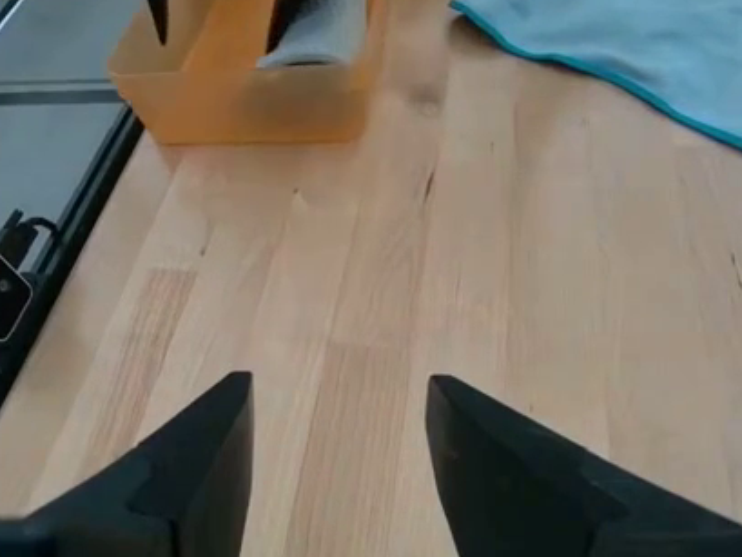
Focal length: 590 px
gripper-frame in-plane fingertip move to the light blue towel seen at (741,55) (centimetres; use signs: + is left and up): (-28, 8)
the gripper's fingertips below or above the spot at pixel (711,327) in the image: below
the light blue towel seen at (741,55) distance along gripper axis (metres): 0.31
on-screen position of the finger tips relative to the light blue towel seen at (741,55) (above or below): below
